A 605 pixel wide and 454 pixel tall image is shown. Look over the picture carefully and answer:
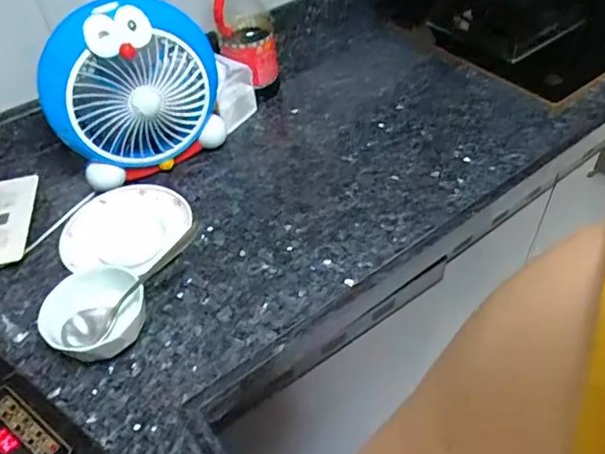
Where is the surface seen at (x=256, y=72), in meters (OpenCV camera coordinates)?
(-0.081, -0.272, 0.913)

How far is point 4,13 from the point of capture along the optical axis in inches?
29.81

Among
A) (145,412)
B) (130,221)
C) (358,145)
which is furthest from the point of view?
(358,145)

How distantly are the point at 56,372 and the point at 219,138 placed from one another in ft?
1.39

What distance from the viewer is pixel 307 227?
0.73 metres

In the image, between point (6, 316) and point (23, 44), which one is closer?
point (6, 316)

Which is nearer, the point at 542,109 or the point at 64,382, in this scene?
the point at 64,382

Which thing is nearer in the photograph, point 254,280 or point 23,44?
point 254,280

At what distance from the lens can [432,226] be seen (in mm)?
708

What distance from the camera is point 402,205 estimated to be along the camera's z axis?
2.437 ft

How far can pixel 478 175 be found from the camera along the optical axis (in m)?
0.77

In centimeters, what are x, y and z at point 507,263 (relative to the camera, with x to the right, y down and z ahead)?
(39.7, 7.2, 99.2)

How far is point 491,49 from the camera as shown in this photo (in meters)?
1.03

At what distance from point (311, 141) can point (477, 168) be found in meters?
0.27

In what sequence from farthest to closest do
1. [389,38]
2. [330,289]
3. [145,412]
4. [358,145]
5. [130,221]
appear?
[389,38] > [358,145] > [130,221] > [330,289] > [145,412]

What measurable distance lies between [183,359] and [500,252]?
24.98 inches

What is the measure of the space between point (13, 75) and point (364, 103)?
22.10 inches

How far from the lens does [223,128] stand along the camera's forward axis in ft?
2.79

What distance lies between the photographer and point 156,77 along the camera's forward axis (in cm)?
73.0

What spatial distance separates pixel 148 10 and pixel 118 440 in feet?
1.73

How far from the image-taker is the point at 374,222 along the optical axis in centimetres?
72.6

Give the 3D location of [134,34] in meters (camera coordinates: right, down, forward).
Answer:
(-0.217, -0.251, 0.679)

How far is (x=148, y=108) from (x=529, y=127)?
1.932 feet
